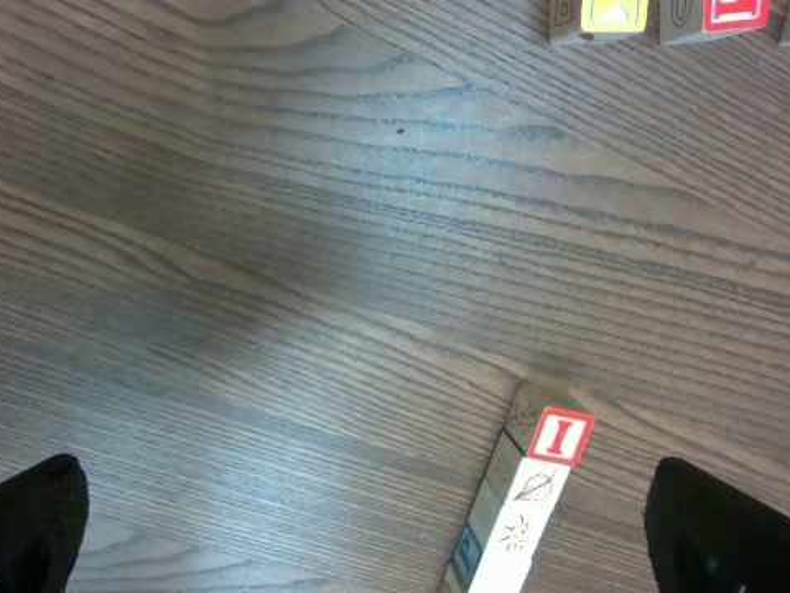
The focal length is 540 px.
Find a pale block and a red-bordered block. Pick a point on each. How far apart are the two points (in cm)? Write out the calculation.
Pale block: pixel (578, 30), depth ≈ 22.5 cm
Red-bordered block: pixel (563, 430), depth ≈ 27.5 cm
Difference across the image ≈ 18.2 cm
Depth difference = 27.5 − 22.5 = 5.0 cm
Straight-line distance = √(difference across the image² + depth difference²) = √(18.2² + 5.0²) = 18.9 cm
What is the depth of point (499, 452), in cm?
30.1
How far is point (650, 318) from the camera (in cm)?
29.9
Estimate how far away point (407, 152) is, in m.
0.26
